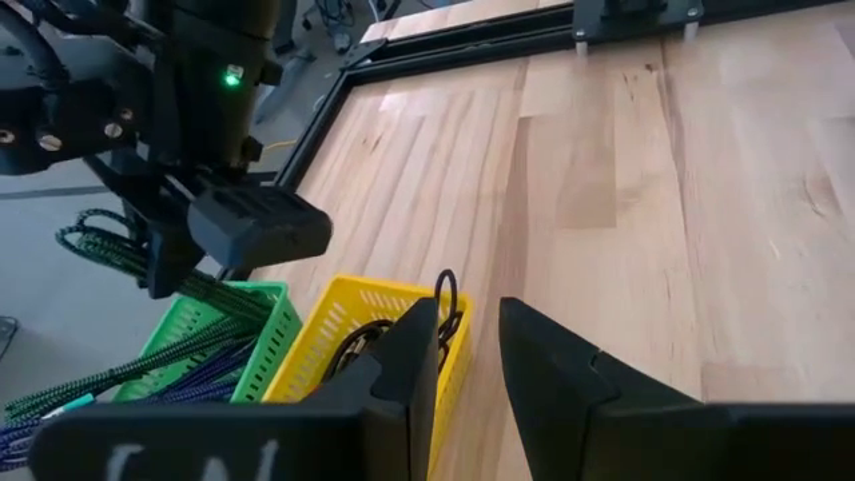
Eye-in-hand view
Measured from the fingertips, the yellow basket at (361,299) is 8.6 inches away.
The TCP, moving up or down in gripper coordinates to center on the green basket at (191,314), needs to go 4.9 inches down.
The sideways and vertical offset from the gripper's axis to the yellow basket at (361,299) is 2.4 inches left and 3.6 inches down.
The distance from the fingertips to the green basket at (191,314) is 13.2 inches.
